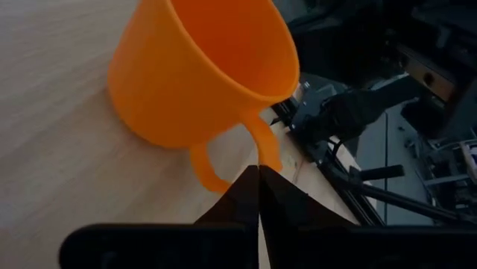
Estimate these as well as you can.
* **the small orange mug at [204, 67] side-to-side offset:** Left 24 mm.
